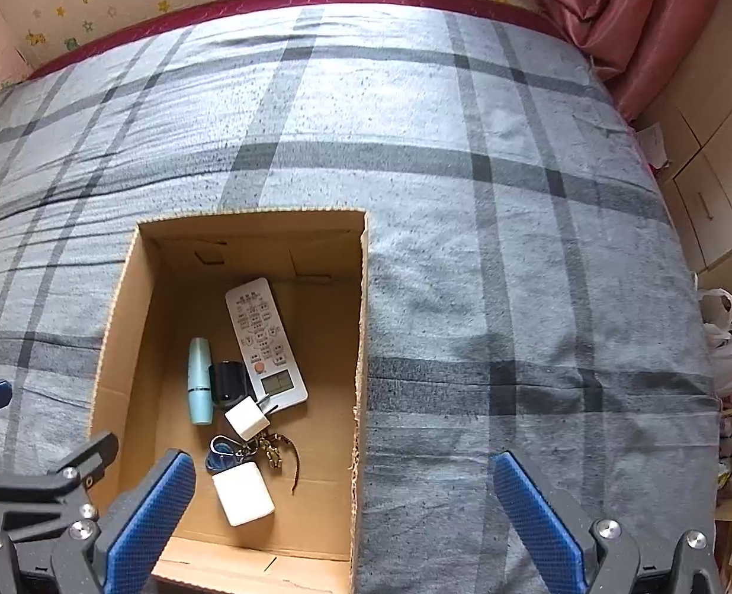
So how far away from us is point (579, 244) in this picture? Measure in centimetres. 41.9 cm.
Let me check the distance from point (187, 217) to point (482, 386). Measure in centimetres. 32.0 cm.
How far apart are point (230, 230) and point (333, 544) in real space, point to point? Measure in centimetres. 30.1 cm.
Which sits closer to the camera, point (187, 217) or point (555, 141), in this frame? Point (187, 217).
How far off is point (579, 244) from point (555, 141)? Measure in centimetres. 20.7 cm.
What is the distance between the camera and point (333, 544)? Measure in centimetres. 27.6 cm.
